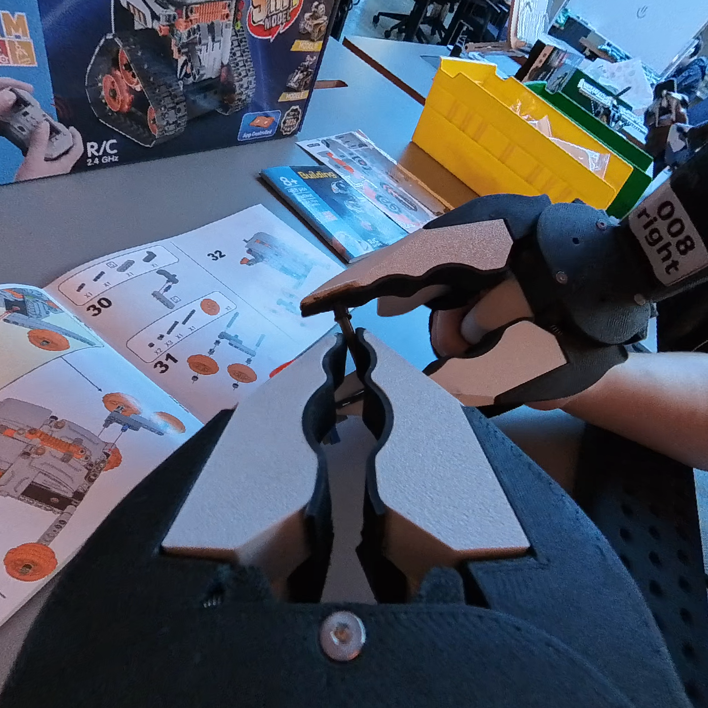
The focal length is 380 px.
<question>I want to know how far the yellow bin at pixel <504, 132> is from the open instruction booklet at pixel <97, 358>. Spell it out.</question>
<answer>Fifty-three centimetres.</answer>
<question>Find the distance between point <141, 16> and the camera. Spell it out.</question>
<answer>Twenty-four centimetres.</answer>
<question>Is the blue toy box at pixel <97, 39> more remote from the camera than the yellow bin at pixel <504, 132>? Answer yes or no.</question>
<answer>No.</answer>
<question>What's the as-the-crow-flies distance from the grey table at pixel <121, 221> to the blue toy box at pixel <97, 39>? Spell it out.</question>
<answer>Ten centimetres.</answer>
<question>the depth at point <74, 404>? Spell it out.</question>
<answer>Seventeen centimetres.</answer>
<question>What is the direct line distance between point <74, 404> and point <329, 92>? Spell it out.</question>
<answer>Fifty-seven centimetres.</answer>
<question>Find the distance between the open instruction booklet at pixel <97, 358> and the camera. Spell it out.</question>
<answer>Nineteen centimetres.</answer>
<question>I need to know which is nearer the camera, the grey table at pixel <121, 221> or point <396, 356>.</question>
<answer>Point <396, 356>.</answer>
